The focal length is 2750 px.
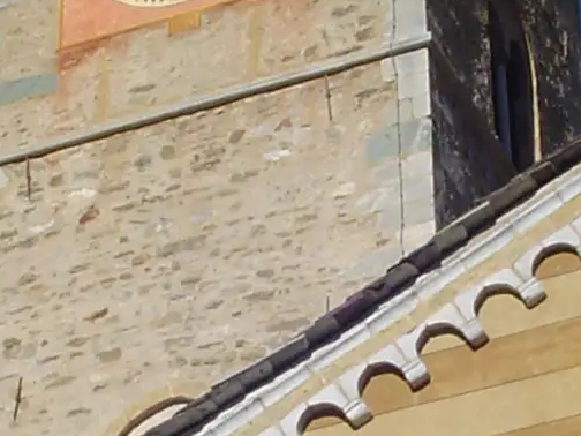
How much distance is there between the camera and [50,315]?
67.9 ft

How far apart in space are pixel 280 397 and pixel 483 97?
8544 millimetres

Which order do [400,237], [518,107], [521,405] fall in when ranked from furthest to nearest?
[518,107], [400,237], [521,405]

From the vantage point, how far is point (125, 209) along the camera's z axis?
69.0 feet

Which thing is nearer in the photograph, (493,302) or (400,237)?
(493,302)

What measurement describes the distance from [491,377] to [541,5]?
11.6m

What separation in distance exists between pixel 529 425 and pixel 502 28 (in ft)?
34.7

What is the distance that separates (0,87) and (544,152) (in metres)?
4.57

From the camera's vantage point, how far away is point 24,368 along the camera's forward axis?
2048 cm

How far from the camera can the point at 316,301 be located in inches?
780

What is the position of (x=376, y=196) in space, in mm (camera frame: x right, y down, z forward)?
(627, -155, 20097)

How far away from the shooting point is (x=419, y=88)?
20.6m

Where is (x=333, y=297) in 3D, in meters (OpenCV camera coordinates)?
(0.31, 0.57, 19.74)

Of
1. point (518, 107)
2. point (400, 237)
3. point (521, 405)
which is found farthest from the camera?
point (518, 107)

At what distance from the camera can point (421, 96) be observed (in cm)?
2053

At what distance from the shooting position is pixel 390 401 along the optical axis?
13533mm

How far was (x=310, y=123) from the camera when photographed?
20786 mm

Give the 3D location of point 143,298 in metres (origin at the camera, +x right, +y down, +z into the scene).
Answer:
(-1.09, 0.60, 20.44)

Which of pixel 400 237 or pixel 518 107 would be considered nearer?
pixel 400 237

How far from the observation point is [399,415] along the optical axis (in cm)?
1347

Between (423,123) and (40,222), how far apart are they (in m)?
3.14

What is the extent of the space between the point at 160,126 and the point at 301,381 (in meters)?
7.81
